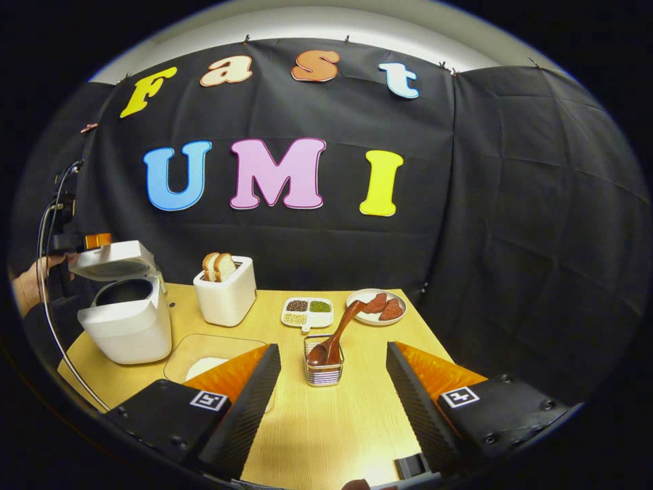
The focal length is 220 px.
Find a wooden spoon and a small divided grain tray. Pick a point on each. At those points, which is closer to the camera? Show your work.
Wooden spoon: at (341, 330), depth: about 42.3 cm
Small divided grain tray: at (307, 313), depth: about 65.2 cm
Depths: 42.3 < 65.2
Answer: wooden spoon
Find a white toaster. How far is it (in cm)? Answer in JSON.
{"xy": [226, 292], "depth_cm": 52.3}
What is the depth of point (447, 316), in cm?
90.0
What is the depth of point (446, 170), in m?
0.866
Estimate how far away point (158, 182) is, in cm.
64.3
